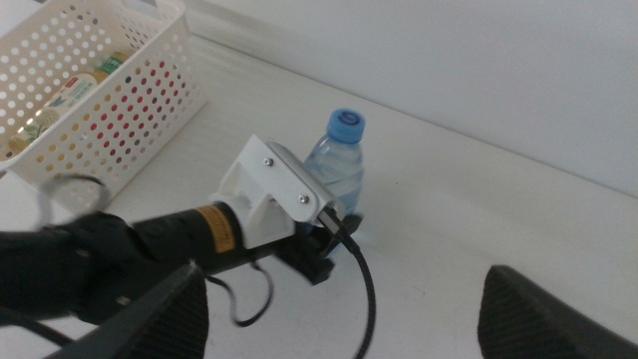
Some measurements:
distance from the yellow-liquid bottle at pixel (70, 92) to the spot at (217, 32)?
Just about 9.0 inches.
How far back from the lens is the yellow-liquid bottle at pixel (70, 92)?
About 24.0 inches from the camera.
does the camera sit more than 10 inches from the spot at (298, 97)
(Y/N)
Y
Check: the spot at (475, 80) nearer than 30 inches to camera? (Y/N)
Y
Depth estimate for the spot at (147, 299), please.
The spot at (147, 299) sits about 3.8 inches away.
